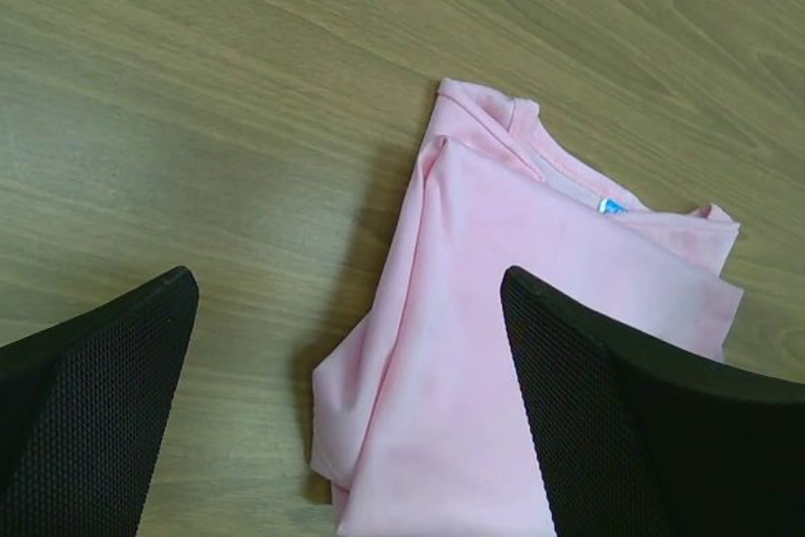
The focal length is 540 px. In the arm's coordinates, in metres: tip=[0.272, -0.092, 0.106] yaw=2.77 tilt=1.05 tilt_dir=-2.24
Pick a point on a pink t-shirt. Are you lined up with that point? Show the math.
Pink t-shirt: pixel (424, 450)
Going straight down, the gripper lands at: (255, 276)
Offset right in the image ≈ 0.067 m
Offset up in the image ≈ -0.076 m
Image right, in the arm's axes = (cos(yaw), sin(yaw)) = (cos(2.77), sin(2.77)) = (-0.932, 0.363)
Image up, in the arm's axes = (-sin(yaw), cos(yaw)) = (-0.363, -0.932)
Move = offset right · image right + offset up · image up = 0.067 · (-0.932, 0.363) + (-0.076) · (-0.363, -0.932) = (-0.035, 0.095) m
New position = tip + move = (0.272, -0.092) + (-0.035, 0.095) = (0.237, 0.003) m
Distance to move = √((-0.035)² + 0.095²) = 0.101 m
Lined up (within 0.02 m)? 0.101 ≥ 0.02, so no
